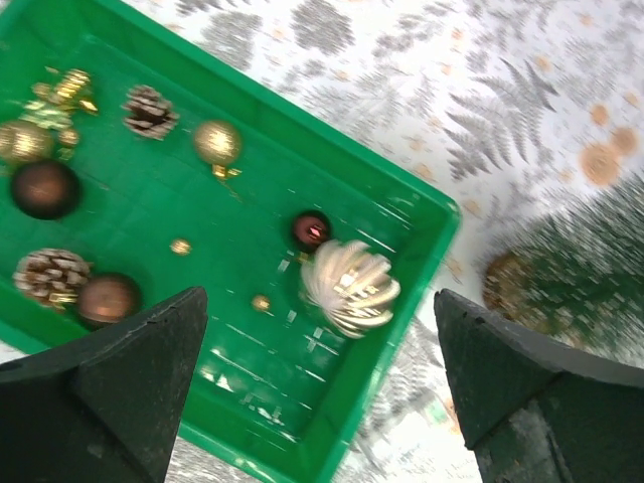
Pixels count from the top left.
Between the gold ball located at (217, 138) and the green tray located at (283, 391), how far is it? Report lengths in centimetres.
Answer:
21.6 centimeters.
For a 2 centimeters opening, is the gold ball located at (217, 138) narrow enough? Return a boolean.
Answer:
False
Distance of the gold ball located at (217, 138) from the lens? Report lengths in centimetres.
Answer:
31.4 centimeters.
